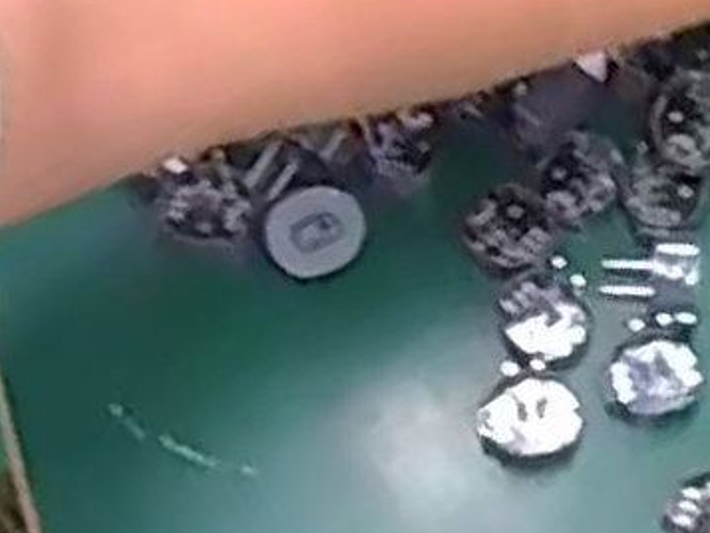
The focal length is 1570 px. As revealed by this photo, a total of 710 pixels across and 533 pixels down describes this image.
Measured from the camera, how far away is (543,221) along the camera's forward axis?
0.468 metres

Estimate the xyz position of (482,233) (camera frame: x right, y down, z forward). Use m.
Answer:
(0.038, -0.010, 0.468)

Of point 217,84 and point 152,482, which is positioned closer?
point 217,84

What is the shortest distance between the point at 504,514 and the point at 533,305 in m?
0.062

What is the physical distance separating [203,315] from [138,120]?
12.2cm

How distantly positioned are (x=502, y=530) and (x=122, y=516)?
0.109 meters

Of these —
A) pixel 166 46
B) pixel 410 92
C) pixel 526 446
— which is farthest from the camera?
pixel 526 446

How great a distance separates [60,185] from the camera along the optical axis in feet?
1.203

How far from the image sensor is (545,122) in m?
0.475

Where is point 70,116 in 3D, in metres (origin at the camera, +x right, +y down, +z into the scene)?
(-0.061, -0.033, 0.350)

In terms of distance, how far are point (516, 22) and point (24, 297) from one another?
0.189m

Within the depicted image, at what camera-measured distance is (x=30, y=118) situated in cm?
34.4

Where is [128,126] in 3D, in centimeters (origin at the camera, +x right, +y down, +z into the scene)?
(-5.1, -3.1, 36.0)

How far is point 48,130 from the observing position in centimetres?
34.9

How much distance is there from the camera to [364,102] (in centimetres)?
38.9

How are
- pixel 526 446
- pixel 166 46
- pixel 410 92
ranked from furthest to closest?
1. pixel 526 446
2. pixel 410 92
3. pixel 166 46

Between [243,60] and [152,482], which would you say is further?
[152,482]

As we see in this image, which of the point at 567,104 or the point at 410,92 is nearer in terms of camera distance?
the point at 410,92

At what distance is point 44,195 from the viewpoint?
36.5 centimetres

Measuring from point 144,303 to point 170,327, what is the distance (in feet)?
0.036

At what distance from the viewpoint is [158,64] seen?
0.348 metres

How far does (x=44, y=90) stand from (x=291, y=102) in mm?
62

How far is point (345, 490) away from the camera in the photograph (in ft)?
1.482
